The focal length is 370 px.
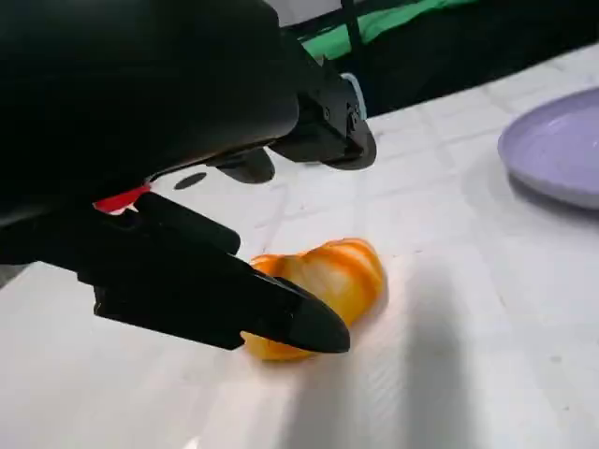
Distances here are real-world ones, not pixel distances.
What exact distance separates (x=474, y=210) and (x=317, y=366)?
0.594ft

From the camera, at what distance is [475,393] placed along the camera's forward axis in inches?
6.76

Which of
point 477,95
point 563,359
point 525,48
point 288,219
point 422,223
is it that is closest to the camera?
point 563,359

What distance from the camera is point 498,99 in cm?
49.4

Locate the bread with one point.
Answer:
(328, 275)

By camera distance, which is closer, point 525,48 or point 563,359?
point 563,359

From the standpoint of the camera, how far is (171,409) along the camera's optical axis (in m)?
0.22

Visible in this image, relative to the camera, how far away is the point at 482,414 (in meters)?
0.16

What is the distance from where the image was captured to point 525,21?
0.70 m

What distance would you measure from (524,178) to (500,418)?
183mm

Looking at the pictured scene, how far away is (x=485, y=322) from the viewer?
204 mm

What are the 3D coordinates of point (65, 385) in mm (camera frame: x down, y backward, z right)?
(120, -272, -178)

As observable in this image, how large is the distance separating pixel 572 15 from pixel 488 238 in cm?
68.5

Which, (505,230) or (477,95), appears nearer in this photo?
(505,230)

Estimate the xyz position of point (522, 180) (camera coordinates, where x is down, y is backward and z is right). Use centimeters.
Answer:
(-3.5, -27.5, 16.4)

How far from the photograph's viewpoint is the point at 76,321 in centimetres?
34.6

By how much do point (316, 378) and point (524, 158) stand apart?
0.25m

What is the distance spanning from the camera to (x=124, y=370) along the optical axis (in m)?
0.27
